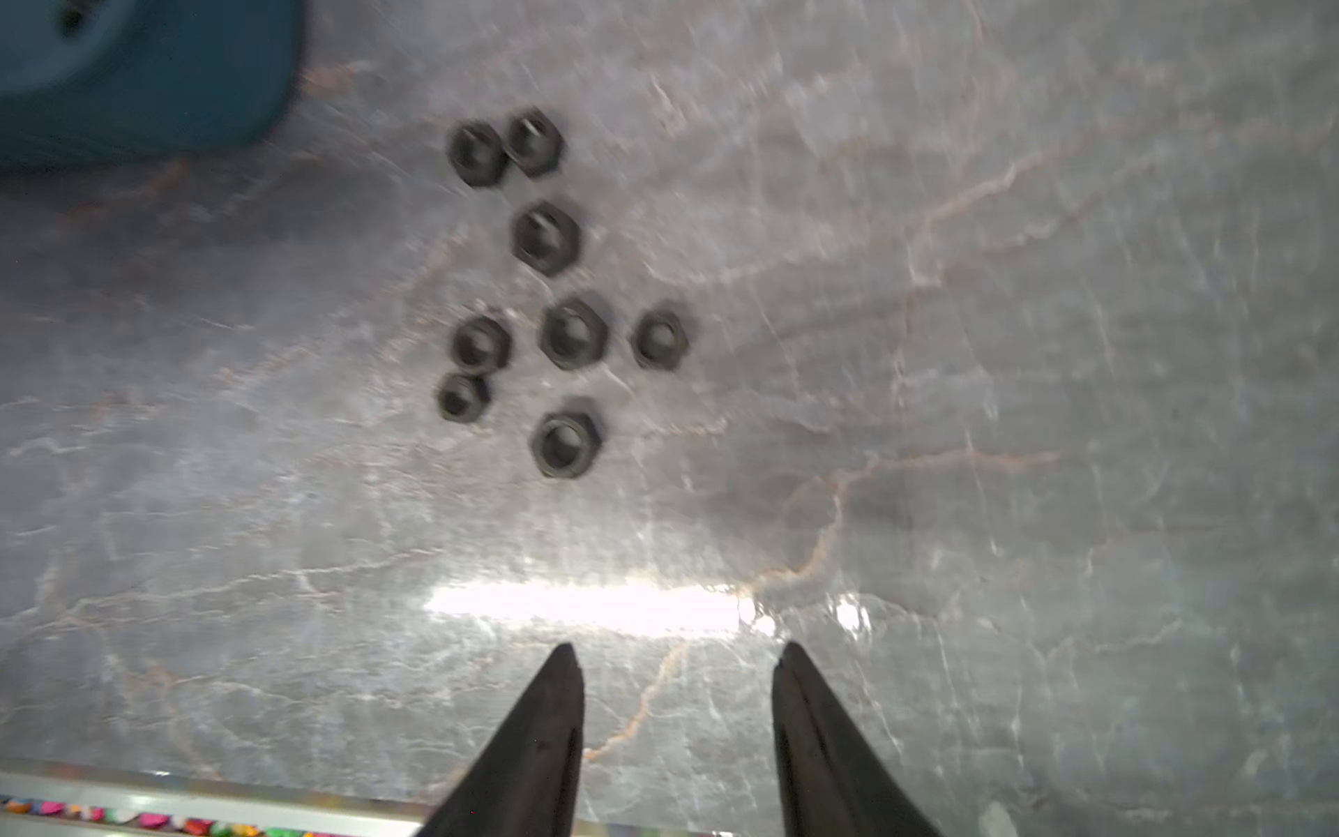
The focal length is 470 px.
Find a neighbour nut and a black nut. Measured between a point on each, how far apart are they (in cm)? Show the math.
Neighbour nut: at (476, 152), depth ≈ 18.8 cm
Black nut: at (546, 234), depth ≈ 18.6 cm
Gap in the image plane ≈ 4.3 cm
Depth gap = 18.8 - 18.6 = 0.2 cm
Total distance = sqrt(gap in the image plane^2 + depth gap^2) = sqrt(4.3^2 + 0.2^2) = 4.3 cm
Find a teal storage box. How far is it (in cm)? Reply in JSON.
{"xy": [127, 79], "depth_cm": 14.5}
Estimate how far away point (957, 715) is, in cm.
17.4
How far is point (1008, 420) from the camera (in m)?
0.17
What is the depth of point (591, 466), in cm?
18.7
